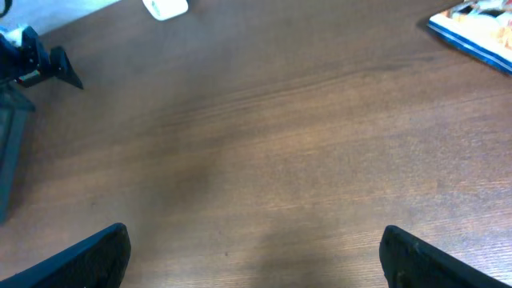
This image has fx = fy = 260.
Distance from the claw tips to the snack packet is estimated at 16.8 inches.
